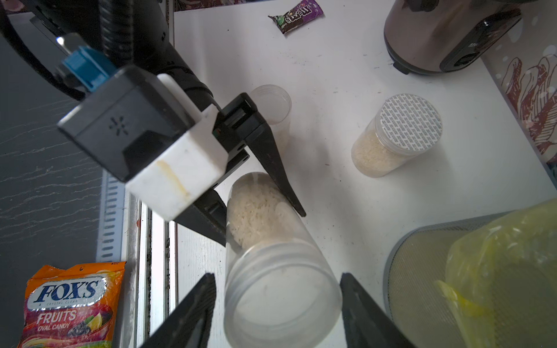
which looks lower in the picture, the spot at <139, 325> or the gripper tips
The spot at <139, 325>
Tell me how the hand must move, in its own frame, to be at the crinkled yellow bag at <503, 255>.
17.7 centimetres to the right; 3.6 centimetres down; 4.9 centimetres forward
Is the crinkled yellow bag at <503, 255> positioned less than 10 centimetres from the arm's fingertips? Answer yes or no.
No
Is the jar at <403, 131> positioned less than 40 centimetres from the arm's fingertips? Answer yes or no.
Yes
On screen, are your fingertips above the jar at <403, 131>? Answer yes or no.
No
